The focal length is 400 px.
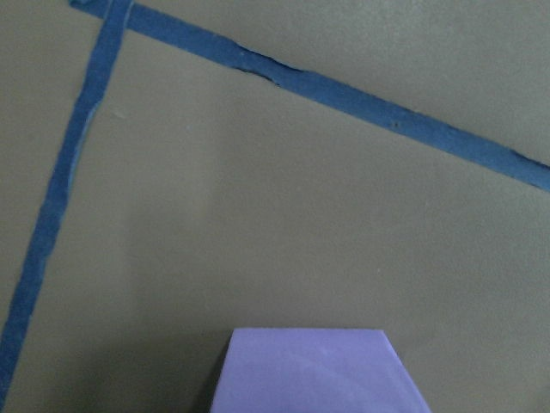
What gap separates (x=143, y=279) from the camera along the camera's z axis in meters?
0.16

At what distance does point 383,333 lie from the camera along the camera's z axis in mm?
162

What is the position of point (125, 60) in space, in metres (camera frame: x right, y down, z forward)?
(-0.058, -0.055, 0.152)

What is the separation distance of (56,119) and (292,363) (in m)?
0.13

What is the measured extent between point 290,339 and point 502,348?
0.09 metres

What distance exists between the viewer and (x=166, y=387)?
16.7 centimetres

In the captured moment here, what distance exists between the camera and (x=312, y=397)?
4.56 inches

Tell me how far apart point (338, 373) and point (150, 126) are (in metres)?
0.11

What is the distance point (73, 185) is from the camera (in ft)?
0.52

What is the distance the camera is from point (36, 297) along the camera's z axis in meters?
0.16

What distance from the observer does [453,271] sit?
16.0cm

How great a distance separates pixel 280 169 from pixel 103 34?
0.09 m

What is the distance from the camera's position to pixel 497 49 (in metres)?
0.15

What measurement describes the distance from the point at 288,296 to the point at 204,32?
0.11 meters

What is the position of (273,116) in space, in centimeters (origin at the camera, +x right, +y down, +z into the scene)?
(-0.1, -3.4, 15.4)

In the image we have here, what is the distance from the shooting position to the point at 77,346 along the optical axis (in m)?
0.17

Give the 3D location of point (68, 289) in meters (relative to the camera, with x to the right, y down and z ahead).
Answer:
(-0.085, 0.035, 0.163)

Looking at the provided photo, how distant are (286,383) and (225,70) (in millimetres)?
113
